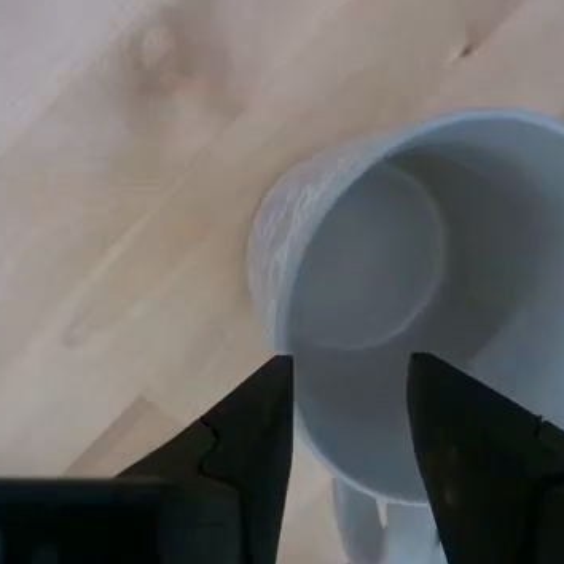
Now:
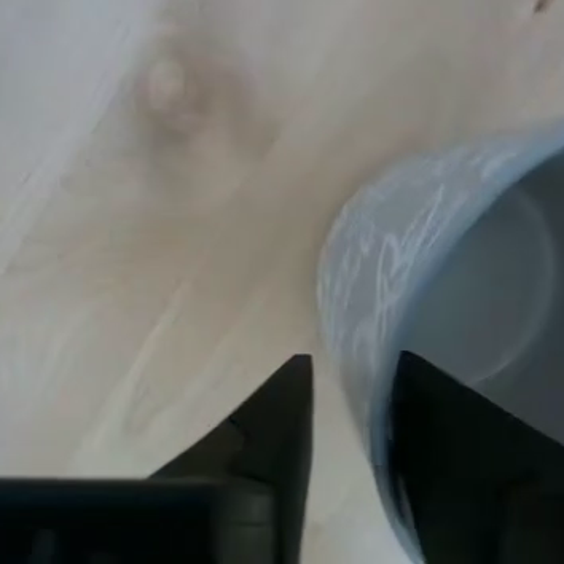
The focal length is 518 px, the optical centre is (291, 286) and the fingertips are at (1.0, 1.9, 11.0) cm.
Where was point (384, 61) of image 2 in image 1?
[340, 68]
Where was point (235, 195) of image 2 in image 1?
[199, 150]
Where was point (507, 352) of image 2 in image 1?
[413, 308]
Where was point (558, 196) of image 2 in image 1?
[440, 178]
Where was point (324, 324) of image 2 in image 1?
[254, 272]
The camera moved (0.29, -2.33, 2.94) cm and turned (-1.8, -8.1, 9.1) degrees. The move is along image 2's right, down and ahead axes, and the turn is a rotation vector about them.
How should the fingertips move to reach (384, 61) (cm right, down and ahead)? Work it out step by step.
In image 1: (340, 68)
Lens distortion: small
Without the rotation = (340, 68) rotated by (1.8, 8.1, -9.1) degrees = (378, 33)
Parallax in y = 33 - 61 = -28 px
Pixels from centre = 33 - 286 = -253 px
Depth = (focal length * move down - pixels from centre * move ahead) / parallax = (518 * (-2.33) - (-253) * 2.94) / (-28) = (-1206.94 - (-743.82)) / (-28) = -463.12 / (-28) = 16.5 cm
Right of the camera = (x - centre x) * depth / focal length = (384 - 291) * 16.5 / 518 = 3.0 cm
Down from the camera = (y - centre y) * depth / focal length = (61 - 286) * 16.5 / 518 = -7.2 cm
Offset = (right, down, depth) - fingertips = (3.0, -7.2, 16.5) - (1.0, 1.9, 11.0) = (2.0, -9.1, 5.5) cm
Between the fingers? no
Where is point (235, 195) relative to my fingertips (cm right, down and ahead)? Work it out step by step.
In image 1: (199, 150)
Lens distortion: small
Without the rotation = (199, 150) rotated by (1.8, 8.1, -9.1) degrees = (251, 145)
Parallax in y = 145 - 195 = -50 px
Pixels from centre = 145 - 286 = -141 px
Depth = (focal length * move down - pixels from centre * move ahead) / parallax = (518 * (-2.33) - (-141) * 2.94) / (-50) = (-1206.94 - (-414.54)) / (-50) = -792.4 / (-50) = 15.8 cm
Right of the camera = (x - centre x) * depth / focal length = (235 - 291) * 15.8 / 518 = -1.7 cm
Down from the camera = (y - centre y) * depth / focal length = (195 - 286) * 15.8 / 518 = -2.8 cm
Offset = (right, down, depth) - fingertips = (-1.7, -2.8, 15.8) - (1.0, 1.9, 11.0) = (-2.7, -4.7, 4.8) cm
Between the fingers? no
